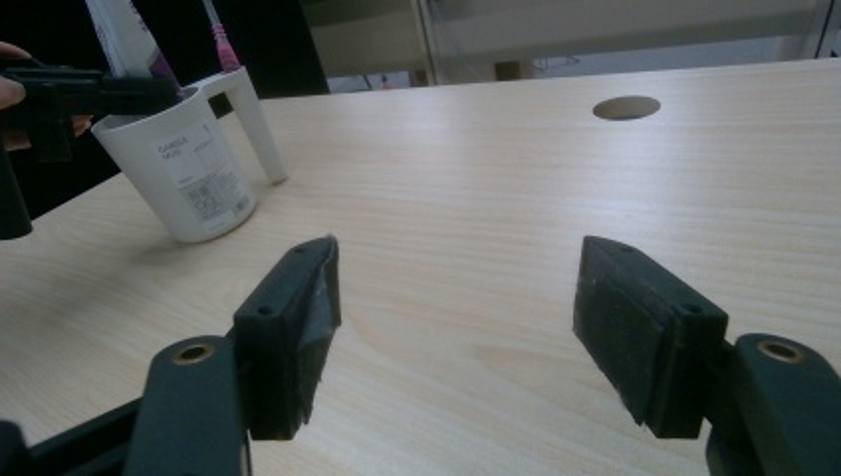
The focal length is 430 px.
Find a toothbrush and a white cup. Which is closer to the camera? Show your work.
Toothbrush: pixel (227, 54), depth ≈ 32.8 cm
White cup: pixel (167, 147), depth ≈ 28.1 cm
Compare the depths: 28.1 < 32.8
Answer: white cup
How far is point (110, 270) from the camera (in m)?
0.326
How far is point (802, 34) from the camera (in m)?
1.181
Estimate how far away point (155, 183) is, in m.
0.295
